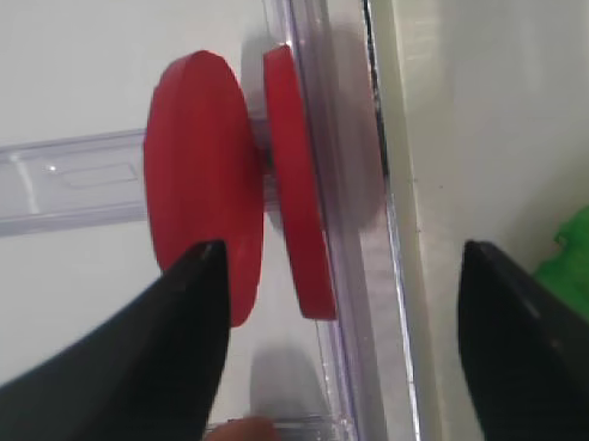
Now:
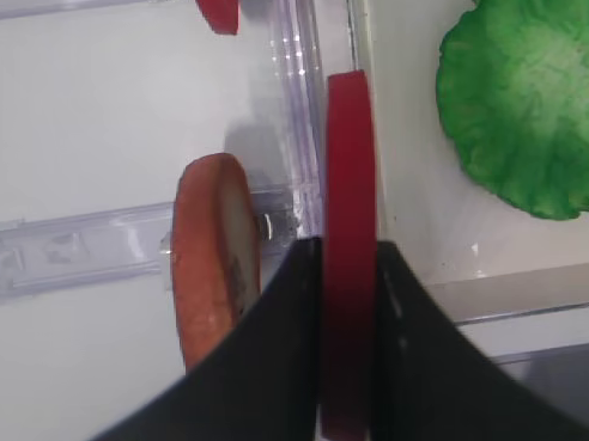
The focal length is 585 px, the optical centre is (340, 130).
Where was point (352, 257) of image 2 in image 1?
moved
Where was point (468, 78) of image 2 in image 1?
hidden
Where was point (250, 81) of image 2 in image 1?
[282, 303]
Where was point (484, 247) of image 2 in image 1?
out of view
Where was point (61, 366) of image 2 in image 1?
out of view
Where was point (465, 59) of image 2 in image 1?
hidden
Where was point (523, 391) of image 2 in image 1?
on the gripper
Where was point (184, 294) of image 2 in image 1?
out of view
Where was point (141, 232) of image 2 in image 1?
out of view
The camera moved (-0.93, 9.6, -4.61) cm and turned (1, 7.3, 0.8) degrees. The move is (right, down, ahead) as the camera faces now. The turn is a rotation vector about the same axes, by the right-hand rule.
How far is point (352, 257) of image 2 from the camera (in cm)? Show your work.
Same point in image 1: it moved, so can't triangulate
Depth ≈ 9.6 cm
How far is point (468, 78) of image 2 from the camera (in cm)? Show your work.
Same point in image 1: hidden, so can't triangulate
Depth ≈ 25.8 cm
